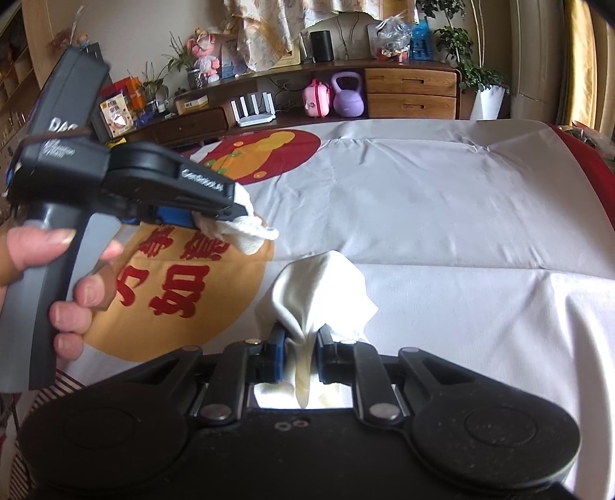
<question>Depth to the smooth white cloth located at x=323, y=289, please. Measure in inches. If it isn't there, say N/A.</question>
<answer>5.3 inches</answer>
